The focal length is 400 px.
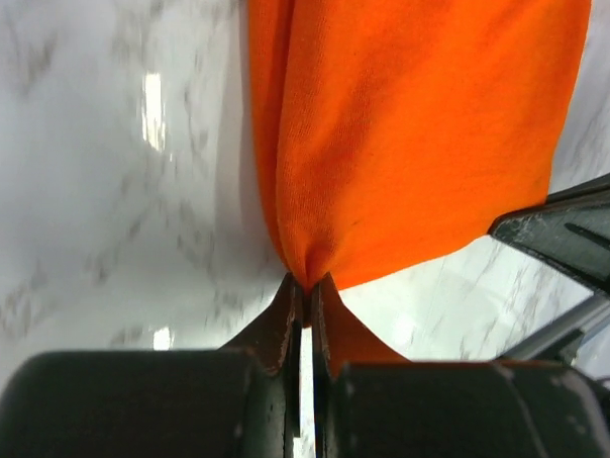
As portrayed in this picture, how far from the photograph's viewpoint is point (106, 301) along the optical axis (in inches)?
4.52

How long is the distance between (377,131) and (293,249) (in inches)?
1.97

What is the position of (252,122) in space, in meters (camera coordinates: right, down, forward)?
(-0.015, -0.032, 0.119)

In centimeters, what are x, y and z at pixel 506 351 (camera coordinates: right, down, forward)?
(18.8, 11.4, 36.3)

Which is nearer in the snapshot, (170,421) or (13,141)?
(170,421)

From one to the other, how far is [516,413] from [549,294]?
0.408 metres

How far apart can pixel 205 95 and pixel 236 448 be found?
9.4 cm

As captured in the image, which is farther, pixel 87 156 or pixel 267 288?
pixel 267 288

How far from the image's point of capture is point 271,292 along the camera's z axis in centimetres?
15.2

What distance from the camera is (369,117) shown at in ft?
0.440

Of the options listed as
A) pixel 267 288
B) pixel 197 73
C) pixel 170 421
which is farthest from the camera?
pixel 267 288

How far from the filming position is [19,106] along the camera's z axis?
85 millimetres

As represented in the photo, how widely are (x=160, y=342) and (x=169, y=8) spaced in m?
0.098

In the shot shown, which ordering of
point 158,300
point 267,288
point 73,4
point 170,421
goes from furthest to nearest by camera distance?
point 267,288, point 158,300, point 73,4, point 170,421

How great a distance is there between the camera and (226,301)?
0.141 m

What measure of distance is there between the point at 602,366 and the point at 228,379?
878mm

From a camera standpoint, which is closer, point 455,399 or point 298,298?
point 455,399

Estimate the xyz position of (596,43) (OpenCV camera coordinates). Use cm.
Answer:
(16.9, -10.7, 22.5)

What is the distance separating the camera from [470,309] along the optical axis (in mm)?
272

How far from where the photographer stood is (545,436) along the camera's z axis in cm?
2.9

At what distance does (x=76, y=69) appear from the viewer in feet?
0.290

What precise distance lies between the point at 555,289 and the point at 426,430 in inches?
16.54

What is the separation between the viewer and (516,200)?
206mm
